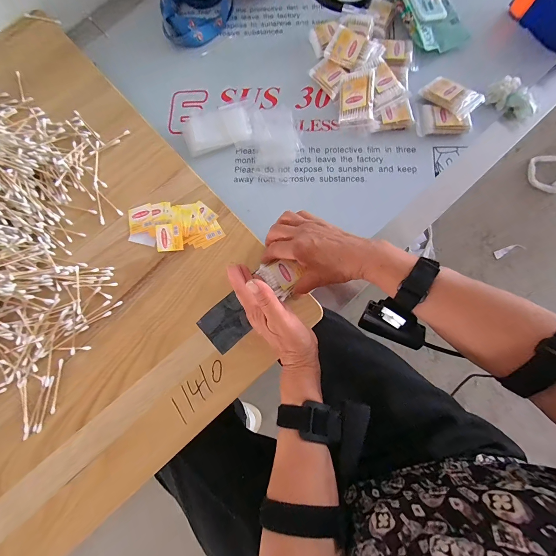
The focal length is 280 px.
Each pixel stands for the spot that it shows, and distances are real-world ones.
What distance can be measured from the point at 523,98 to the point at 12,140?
2.705 ft

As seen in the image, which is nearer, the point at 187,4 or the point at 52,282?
the point at 52,282

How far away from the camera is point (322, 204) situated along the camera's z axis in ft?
1.62

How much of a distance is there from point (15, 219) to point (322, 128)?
0.51 meters

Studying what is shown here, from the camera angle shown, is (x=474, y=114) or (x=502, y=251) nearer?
(x=474, y=114)

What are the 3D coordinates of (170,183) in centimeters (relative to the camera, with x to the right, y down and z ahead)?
(-17.0, -14.9, 43.5)

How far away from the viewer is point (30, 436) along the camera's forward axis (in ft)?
1.19

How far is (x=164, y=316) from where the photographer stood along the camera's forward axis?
396 millimetres

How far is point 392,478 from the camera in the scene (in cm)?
29.9

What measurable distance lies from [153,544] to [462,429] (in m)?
0.96

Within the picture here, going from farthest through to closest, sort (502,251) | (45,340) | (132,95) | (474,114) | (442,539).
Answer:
(502,251)
(132,95)
(474,114)
(45,340)
(442,539)

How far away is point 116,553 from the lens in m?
0.76

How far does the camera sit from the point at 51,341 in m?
0.39

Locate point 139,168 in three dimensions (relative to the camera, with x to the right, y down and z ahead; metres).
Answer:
(-0.222, -0.175, 0.441)

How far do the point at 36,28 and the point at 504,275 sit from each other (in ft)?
4.27

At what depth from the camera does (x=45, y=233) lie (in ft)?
1.37

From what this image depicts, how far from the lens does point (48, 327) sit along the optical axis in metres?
0.39

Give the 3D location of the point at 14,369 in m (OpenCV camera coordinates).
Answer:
(-0.364, 0.126, 0.382)

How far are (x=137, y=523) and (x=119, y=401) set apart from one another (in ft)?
2.29

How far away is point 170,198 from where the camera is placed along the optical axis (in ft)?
1.41

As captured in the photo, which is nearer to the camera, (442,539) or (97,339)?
(442,539)

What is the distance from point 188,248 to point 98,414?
10.21 inches

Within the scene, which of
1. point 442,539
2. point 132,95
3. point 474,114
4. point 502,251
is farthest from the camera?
point 502,251
